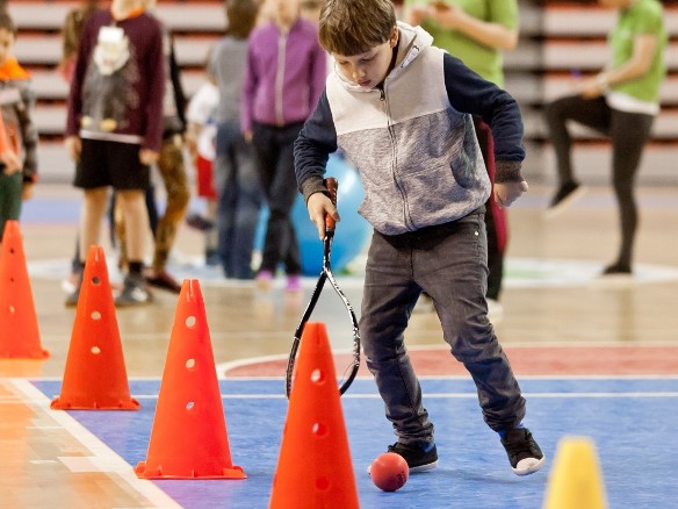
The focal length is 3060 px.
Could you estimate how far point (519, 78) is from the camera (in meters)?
45.6

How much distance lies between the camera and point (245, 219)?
807 inches

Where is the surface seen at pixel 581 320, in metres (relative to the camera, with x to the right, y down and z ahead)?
(1.39, 0.38, 17.57)

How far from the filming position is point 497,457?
33.6 ft

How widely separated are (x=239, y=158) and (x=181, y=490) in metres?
11.9

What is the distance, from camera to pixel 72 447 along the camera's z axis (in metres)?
10.3

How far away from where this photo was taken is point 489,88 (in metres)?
9.65

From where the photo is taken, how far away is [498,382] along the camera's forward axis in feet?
31.5

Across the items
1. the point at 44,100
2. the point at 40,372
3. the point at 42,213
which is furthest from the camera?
the point at 44,100

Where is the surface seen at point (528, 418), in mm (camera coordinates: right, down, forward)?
(719, 623, 11577)

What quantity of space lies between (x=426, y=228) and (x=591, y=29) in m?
36.5

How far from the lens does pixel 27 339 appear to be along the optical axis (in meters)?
14.2

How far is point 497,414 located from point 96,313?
101 inches

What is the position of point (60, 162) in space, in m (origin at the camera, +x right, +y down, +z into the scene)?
(-3.86, -1.28, 42.57)

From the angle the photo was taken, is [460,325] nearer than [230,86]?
Yes

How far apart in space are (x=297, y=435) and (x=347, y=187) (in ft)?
43.0

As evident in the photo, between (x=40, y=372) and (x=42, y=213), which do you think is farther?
(x=42, y=213)

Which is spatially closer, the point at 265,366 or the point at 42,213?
the point at 265,366

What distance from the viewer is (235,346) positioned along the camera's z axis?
49.5 ft

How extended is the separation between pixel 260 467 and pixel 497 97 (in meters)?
1.41

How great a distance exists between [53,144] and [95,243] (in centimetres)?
2477

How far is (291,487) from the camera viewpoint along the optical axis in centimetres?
768

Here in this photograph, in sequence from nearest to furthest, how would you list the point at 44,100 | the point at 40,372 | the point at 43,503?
the point at 43,503 < the point at 40,372 < the point at 44,100
